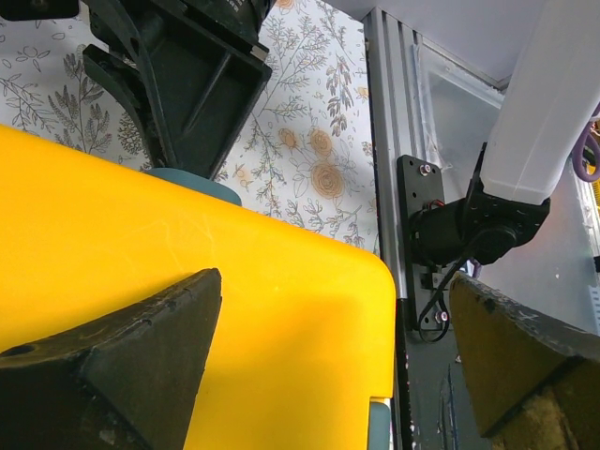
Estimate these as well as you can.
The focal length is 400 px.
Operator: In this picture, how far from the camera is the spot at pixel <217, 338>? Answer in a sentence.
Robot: The spot at pixel <217, 338> sits 0.149 m from the camera.
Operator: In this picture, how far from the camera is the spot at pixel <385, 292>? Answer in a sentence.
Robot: The spot at pixel <385, 292> sits 0.198 m from the camera.
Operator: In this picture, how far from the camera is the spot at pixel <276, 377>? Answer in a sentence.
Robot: The spot at pixel <276, 377> sits 0.157 m from the camera.
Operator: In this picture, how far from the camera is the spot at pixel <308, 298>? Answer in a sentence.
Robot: The spot at pixel <308, 298> sits 0.174 m from the camera.
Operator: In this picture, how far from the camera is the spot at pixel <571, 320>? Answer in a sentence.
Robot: The spot at pixel <571, 320> sits 0.588 m from the camera.
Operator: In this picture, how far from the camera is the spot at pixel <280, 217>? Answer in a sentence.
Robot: The spot at pixel <280, 217> sits 0.363 m from the camera.
